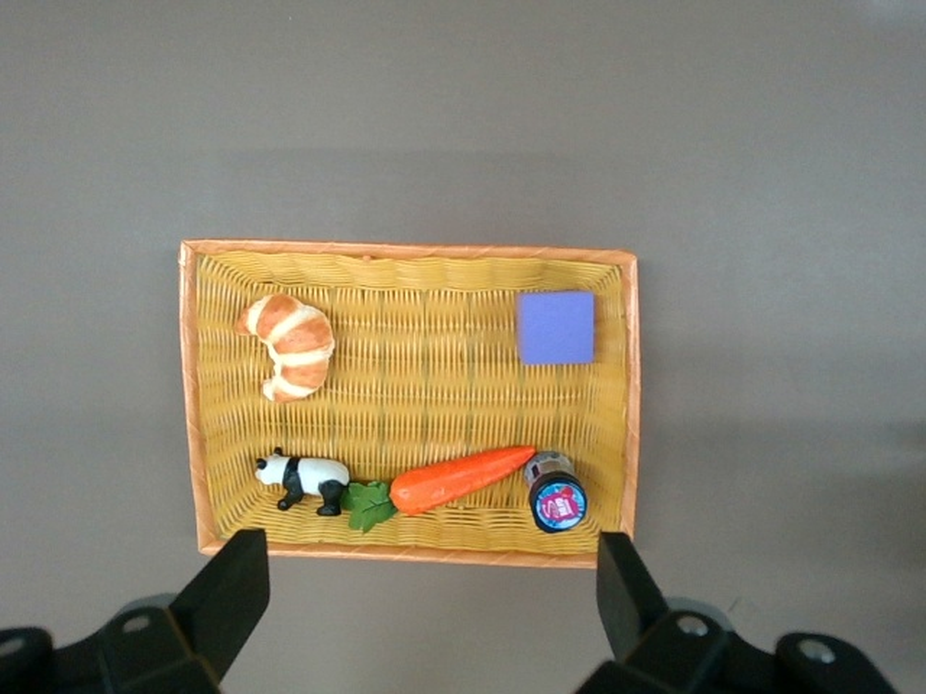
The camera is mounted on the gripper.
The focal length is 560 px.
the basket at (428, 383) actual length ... 39.7 cm
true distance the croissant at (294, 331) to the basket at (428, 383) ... 13.6 cm
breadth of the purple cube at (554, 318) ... 6.5 cm
